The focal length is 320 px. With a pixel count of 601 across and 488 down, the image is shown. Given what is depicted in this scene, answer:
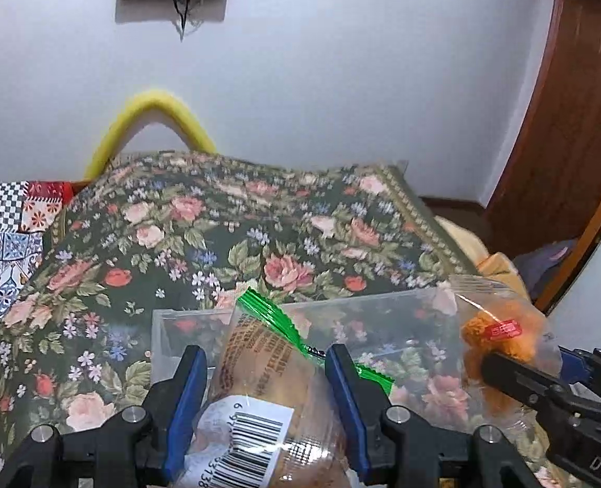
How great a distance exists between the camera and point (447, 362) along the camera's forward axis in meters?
0.298

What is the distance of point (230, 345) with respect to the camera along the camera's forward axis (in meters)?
0.109

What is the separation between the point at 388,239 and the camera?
0.472m

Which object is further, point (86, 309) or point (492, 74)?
point (492, 74)

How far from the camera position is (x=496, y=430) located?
63mm

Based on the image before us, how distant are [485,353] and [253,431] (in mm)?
123

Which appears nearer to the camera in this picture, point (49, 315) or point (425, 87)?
point (49, 315)

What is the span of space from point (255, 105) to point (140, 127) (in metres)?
0.479

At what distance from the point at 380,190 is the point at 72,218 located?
0.564 meters

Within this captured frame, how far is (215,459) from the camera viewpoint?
69mm

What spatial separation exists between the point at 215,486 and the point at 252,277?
0.881 feet

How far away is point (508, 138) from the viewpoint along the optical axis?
5.760ft

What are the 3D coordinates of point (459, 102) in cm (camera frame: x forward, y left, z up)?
(152.5, -90.3, 80.2)

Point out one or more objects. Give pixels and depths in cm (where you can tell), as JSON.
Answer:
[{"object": "barcode", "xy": [267, 425], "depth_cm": 7.8}, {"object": "clear plastic box", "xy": [398, 331]}, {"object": "floral cloth", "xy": [245, 232], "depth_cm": 37.3}, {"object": "wooden door", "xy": [581, 117]}]

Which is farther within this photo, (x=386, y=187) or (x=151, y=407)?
(x=386, y=187)

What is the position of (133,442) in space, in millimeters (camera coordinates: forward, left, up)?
(56, 38, -46)

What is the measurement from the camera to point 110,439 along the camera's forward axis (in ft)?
0.178

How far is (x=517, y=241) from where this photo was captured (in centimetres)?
177.3
